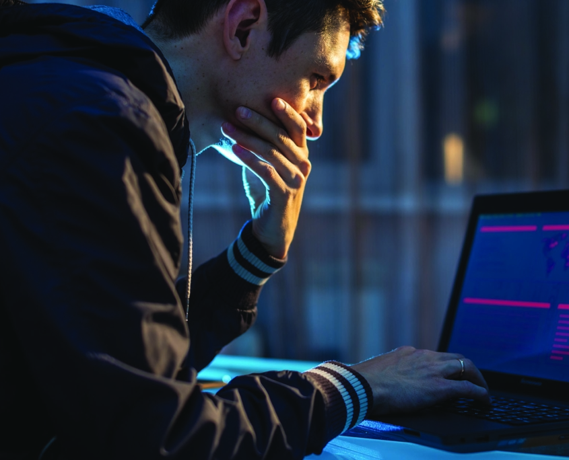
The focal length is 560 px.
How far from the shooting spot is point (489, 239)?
959mm

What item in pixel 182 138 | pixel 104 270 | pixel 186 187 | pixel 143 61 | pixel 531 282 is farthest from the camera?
pixel 186 187

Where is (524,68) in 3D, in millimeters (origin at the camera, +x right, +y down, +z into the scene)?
(837, -565, 1941)

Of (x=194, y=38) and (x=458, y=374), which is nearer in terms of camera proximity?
(x=458, y=374)

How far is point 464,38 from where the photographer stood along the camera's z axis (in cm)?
193

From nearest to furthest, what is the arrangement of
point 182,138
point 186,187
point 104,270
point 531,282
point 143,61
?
point 104,270 < point 143,61 < point 182,138 < point 531,282 < point 186,187

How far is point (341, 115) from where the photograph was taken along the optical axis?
1920 millimetres

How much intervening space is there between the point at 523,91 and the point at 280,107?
4.45 ft

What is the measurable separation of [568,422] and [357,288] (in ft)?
4.27

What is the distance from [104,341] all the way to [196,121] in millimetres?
544

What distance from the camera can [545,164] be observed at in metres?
1.97

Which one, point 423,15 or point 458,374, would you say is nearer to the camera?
point 458,374

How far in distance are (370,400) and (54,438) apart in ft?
1.09

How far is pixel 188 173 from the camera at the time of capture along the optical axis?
5.79 feet

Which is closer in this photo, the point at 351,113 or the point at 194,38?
the point at 194,38

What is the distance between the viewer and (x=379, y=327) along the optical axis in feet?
6.38

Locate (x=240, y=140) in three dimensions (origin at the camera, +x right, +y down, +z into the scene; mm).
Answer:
(-75, -151, 938)

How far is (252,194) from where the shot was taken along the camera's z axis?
1.19 meters

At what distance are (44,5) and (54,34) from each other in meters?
0.06

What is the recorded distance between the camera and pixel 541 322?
835mm

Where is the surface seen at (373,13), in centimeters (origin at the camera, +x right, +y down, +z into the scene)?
(17, -40, 103)

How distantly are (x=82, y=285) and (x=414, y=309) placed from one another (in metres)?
1.60

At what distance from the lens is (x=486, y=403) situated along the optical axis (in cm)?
71
